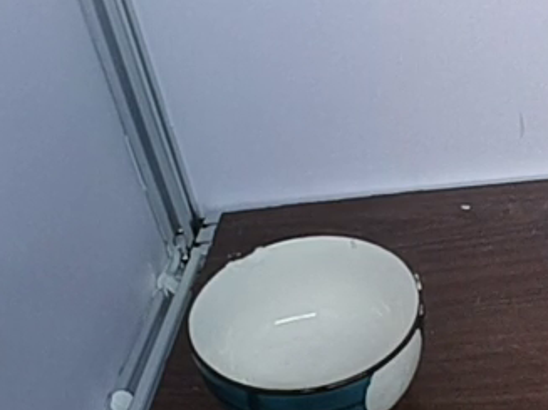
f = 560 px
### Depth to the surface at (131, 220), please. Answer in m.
0.457

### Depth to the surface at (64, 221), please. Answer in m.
0.361

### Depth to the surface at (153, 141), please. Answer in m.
0.485

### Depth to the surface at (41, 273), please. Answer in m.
0.326

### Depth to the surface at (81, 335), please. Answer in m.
0.356

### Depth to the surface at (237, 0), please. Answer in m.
0.438

